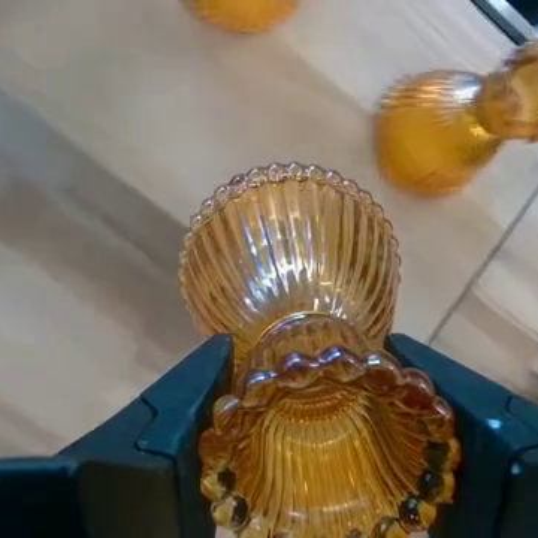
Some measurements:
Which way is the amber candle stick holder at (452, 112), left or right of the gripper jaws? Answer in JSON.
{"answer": "right"}

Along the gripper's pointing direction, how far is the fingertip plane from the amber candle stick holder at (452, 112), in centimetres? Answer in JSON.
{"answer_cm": 14.4}

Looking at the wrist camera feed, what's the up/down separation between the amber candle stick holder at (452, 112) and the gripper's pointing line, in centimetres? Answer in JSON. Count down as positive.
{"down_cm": -4.6}

